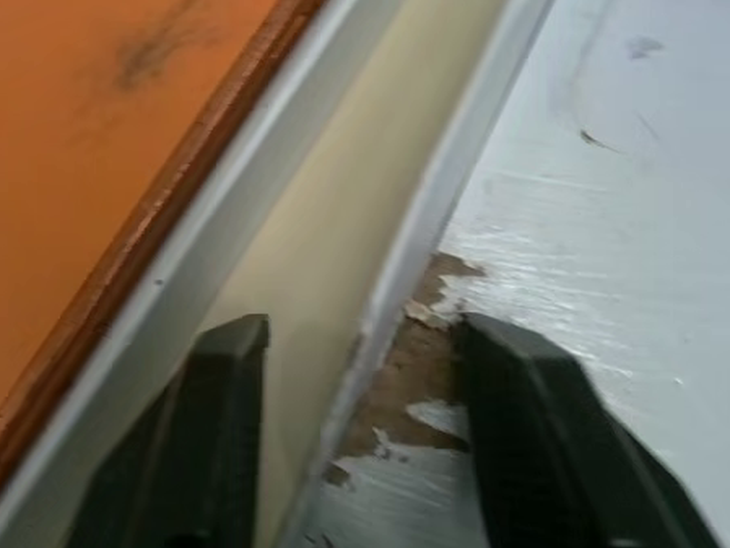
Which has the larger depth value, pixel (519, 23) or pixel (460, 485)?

Pixel (519, 23), I'd say.

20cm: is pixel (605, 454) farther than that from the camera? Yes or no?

No

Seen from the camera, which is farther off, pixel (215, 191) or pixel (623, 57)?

Pixel (623, 57) sits farther back.

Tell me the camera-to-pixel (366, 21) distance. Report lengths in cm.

Roughly 11.7cm.

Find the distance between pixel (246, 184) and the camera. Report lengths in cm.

Approximately 10.3cm.

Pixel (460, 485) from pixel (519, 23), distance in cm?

The distance is about 7.9cm.

